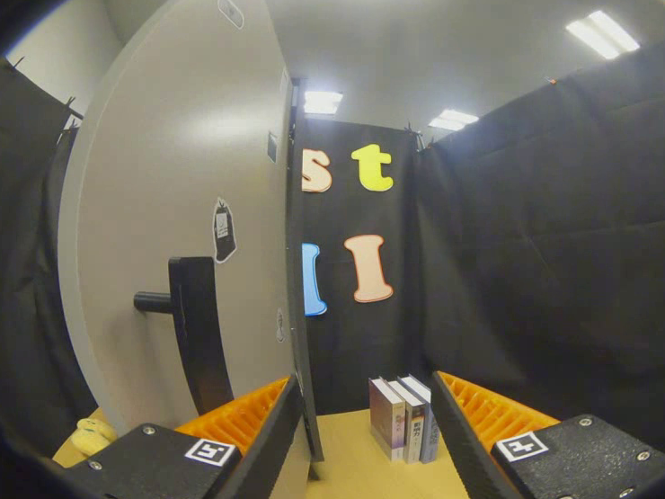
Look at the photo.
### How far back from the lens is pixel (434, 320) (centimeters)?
119.4

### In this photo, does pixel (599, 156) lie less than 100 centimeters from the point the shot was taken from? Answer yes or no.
Yes

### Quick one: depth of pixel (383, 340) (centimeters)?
121.1

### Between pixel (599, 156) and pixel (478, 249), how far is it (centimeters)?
62.3

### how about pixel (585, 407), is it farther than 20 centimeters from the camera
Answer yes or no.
Yes

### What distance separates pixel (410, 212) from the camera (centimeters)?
139.8

